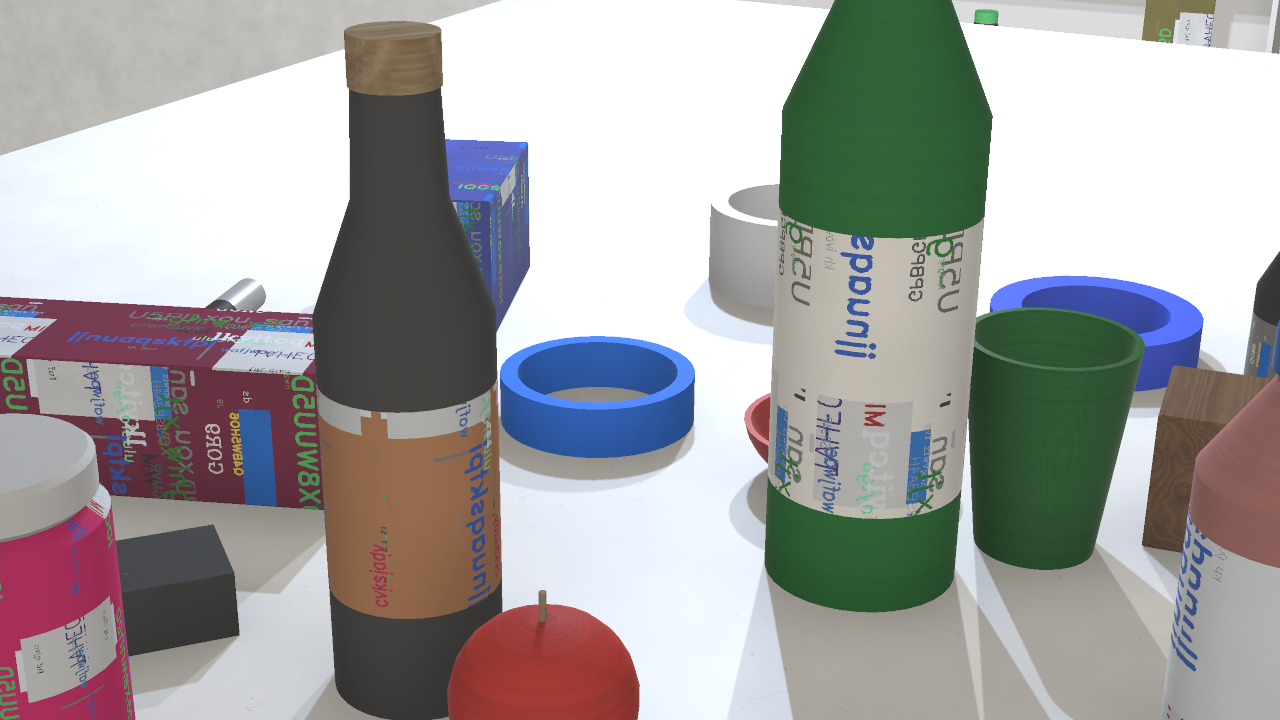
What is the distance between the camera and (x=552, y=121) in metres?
1.385

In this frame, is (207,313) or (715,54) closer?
(207,313)

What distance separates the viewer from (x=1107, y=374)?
0.675m

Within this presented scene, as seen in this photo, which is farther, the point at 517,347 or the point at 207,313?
the point at 517,347

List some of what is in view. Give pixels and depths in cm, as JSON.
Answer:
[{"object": "bottle", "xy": [405, 394], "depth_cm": 56.5}]

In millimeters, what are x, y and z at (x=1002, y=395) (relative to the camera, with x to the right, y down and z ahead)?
(140, 14, 688)

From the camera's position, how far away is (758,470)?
799mm

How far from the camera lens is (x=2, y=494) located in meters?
0.497

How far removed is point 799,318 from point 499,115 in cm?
78.6

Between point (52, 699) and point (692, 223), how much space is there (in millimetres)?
680

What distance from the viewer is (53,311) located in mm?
800

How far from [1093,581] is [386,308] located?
0.316 m

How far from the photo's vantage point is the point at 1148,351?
0.881m

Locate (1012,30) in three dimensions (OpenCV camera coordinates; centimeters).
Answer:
(36.3, -32.1, 173.5)

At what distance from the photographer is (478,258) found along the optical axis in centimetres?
92.9

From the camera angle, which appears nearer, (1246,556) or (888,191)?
(1246,556)

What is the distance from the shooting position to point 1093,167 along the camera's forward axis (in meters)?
1.275

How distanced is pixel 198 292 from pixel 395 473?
475 millimetres
